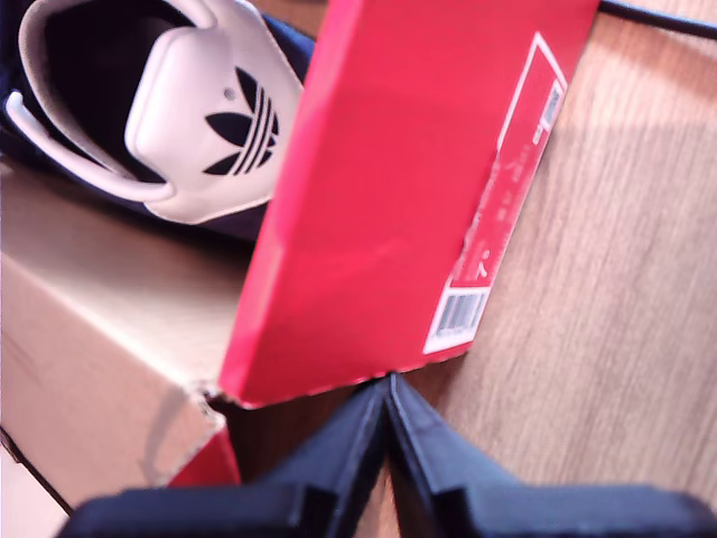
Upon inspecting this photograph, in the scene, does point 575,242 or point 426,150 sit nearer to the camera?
point 426,150

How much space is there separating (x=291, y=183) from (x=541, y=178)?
4.53 inches

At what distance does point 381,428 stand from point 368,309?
0.088 feet

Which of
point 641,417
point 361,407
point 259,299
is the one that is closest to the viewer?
point 259,299

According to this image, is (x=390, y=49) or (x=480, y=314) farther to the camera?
(x=480, y=314)

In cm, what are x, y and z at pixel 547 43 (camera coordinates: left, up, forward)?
(-4.6, 6.3, 13.5)

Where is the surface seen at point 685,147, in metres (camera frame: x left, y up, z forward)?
(-0.091, 0.038, 0.147)

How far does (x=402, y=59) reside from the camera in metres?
0.09

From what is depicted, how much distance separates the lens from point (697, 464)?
14.2 cm

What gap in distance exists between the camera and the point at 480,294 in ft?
0.54

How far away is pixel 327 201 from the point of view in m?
0.09

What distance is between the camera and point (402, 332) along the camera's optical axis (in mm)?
125

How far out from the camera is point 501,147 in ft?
0.44

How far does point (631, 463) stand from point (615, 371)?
0.089 feet

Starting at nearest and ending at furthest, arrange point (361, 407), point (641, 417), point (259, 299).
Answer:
point (259, 299)
point (361, 407)
point (641, 417)

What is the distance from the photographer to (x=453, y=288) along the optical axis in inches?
5.63

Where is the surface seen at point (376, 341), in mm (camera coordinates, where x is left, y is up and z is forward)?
(-1, -14, 116)

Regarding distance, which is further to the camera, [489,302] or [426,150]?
[489,302]

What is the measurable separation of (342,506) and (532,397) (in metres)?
0.11

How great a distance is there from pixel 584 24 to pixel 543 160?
41mm

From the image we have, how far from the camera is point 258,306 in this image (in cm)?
8.4

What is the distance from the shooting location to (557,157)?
0.550 ft
